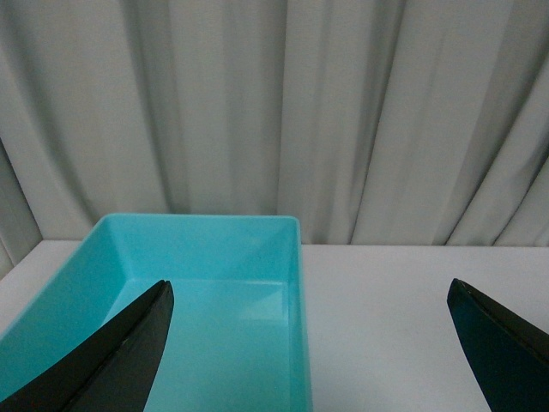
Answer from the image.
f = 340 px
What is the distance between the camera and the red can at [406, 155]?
I'd need a view that shows the red can, and this one doesn't.

The open turquoise plastic bin at [298, 258] vs pixel [530, 356], which is nearer the lens?
pixel [530, 356]

From where this photo was taken, how far away is the pale grey curtain at [274, 103]?
428 millimetres

Estimate the distance between the camera and pixel [504, 275].
492 millimetres

